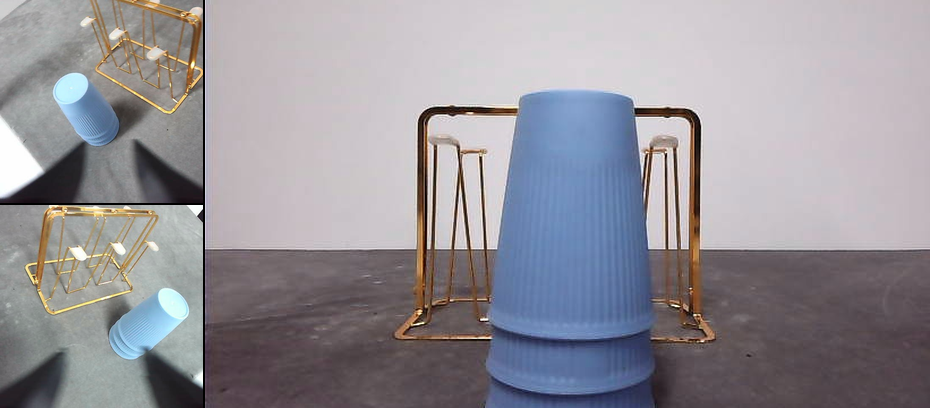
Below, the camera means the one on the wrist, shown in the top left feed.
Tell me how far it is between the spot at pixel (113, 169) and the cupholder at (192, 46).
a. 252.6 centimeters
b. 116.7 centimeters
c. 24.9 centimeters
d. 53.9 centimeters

c

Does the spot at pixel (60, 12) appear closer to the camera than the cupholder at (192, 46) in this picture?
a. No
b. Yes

a

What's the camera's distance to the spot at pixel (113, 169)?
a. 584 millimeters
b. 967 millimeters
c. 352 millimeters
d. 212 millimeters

c

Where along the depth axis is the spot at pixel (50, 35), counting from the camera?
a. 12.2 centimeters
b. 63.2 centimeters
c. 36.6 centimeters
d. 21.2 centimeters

b

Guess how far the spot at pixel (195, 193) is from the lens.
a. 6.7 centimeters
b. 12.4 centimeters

a

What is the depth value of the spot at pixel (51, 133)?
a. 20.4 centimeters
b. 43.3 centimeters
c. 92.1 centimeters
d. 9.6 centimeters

b

